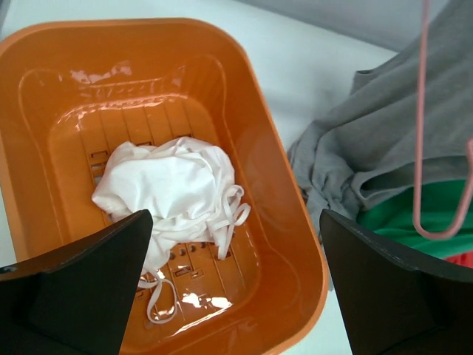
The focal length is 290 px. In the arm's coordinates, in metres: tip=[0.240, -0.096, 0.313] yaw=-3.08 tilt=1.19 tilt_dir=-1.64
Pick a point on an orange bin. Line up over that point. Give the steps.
Orange bin: pixel (87, 86)
Going straight down, the gripper lands at: (175, 248)
Gap right in the picture ≈ -0.135 m
Gap up in the picture ≈ 0.206 m
Picture right, in the arm's axes = (cos(yaw), sin(yaw)) = (cos(-3.08), sin(-3.08)) = (-0.998, -0.062)
Picture up, in the arm's axes = (-sin(yaw), cos(yaw)) = (0.062, -0.998)
Move = gap right × picture right + gap up × picture up = -0.135 × (-0.998, -0.062) + 0.206 × (0.062, -0.998) = (0.148, -0.197) m
Goal = tip + move = (0.240, -0.096) + (0.148, -0.197) = (0.388, -0.293) m
Length of the move = √(0.148² + (-0.197)²) = 0.246 m
Lined up before moving (within 0.02 m)? 0.246 ≥ 0.02, so no
